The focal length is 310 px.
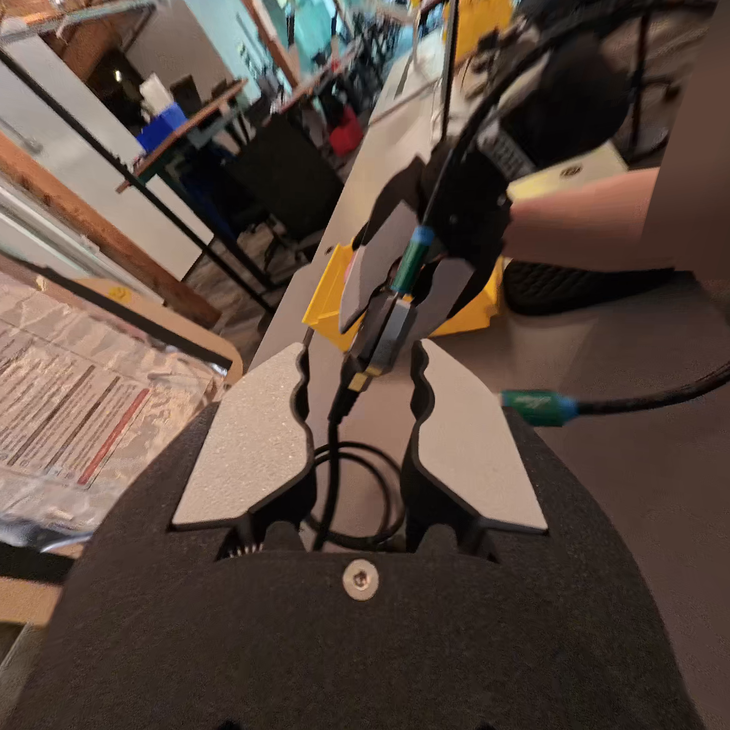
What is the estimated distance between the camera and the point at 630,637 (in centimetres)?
4.7

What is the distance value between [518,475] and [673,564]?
27.5cm

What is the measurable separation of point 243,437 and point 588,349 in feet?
1.298

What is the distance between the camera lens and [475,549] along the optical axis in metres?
0.064

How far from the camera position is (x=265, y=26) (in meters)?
4.694

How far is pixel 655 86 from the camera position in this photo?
1.730m

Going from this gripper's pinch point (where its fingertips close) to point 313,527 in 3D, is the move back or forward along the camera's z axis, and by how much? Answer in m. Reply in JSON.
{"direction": "forward", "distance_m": 0.243}

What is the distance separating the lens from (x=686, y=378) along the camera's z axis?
11.34 inches

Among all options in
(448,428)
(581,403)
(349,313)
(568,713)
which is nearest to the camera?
(568,713)

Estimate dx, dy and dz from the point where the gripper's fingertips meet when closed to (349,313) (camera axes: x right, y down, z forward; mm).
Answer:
(-8, -24, 52)

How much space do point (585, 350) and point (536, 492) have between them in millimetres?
359

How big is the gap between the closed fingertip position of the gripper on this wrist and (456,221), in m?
0.126

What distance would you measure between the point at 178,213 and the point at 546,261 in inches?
242.20

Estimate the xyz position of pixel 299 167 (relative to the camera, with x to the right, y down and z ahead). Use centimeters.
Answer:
(-31.1, -93.0, 144.5)

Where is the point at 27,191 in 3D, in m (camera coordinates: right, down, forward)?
(-2.341, -1.206, 2.123)

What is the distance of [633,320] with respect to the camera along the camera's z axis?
13.48 inches

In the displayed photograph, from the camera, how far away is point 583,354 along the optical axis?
0.350 metres

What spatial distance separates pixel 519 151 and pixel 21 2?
634.4cm

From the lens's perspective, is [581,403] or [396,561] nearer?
[396,561]

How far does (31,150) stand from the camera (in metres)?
3.609

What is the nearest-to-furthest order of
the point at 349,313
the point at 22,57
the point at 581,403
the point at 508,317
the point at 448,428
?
the point at 448,428 → the point at 349,313 → the point at 581,403 → the point at 508,317 → the point at 22,57

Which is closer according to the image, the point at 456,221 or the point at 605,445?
the point at 456,221

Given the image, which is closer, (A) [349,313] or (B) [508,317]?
(A) [349,313]

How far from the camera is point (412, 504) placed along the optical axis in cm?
7.8

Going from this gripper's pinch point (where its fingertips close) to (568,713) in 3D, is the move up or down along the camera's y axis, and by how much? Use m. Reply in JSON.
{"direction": "down", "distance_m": 0.051}

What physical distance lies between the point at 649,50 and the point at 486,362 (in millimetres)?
2955

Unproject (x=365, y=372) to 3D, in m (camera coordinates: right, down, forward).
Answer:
(0.000, 0.003, 0.149)
